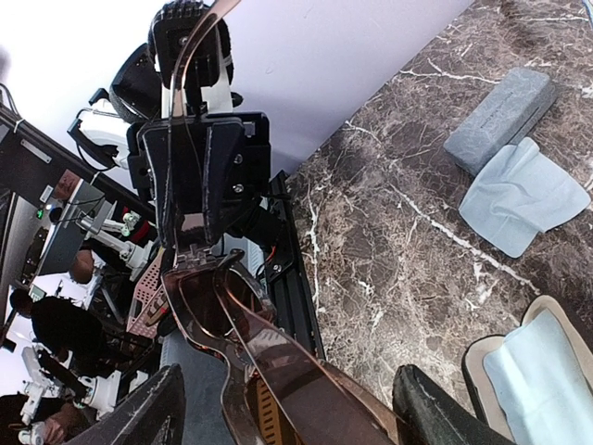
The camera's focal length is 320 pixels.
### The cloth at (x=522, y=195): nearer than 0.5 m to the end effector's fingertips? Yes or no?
yes

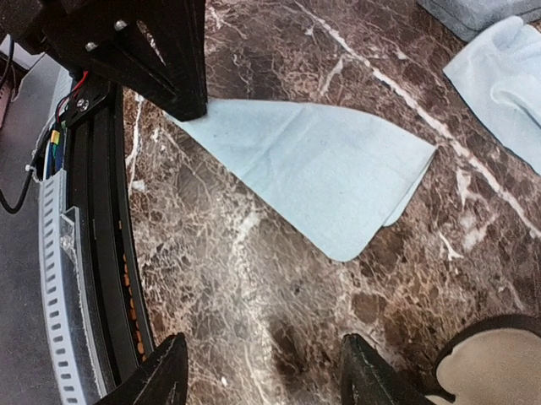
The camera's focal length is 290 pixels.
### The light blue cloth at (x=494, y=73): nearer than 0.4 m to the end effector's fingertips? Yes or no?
yes

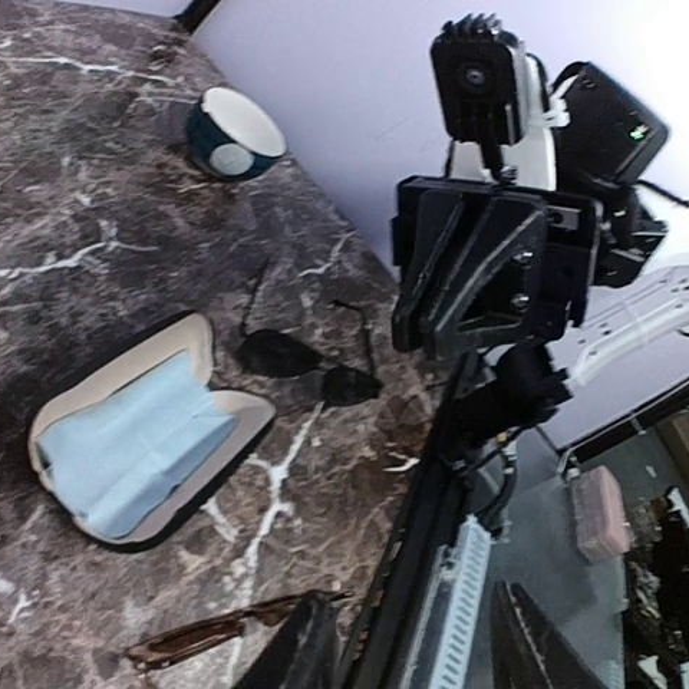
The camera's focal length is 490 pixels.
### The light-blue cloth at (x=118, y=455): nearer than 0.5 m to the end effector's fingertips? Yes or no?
yes

